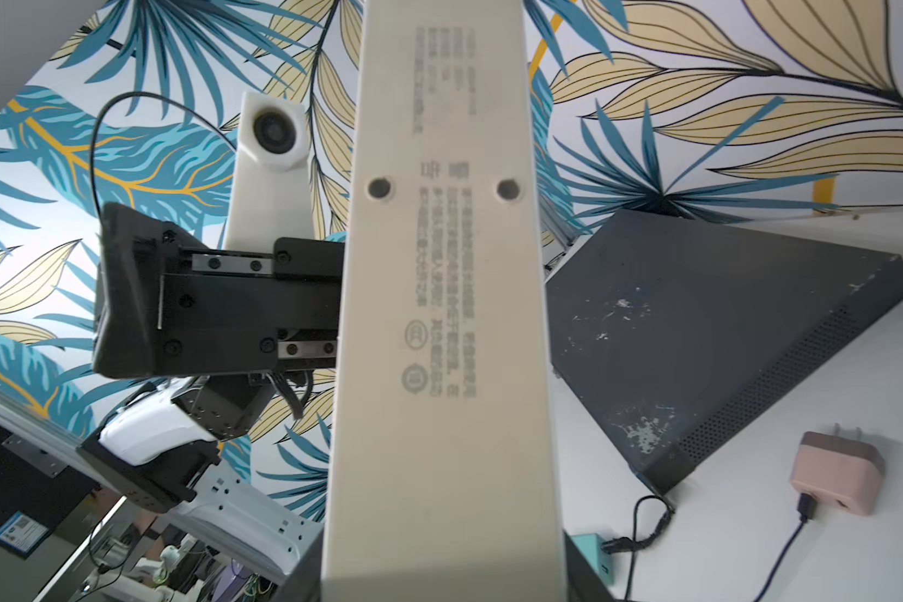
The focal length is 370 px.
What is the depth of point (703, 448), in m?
0.366
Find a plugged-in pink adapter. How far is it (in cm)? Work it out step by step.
Location: (840, 466)
Opposite edges: (829, 504), (848, 438)
Span in pixels = √((848 − 829)² + (504 − 438)²) = 69 px
Physical span ≈ 4.9 cm
Depth = focal length × physical span ÷ span in pixels = 370 × 4.9 ÷ 69 = 26.3 cm
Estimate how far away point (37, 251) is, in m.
0.663
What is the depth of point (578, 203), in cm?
81.6
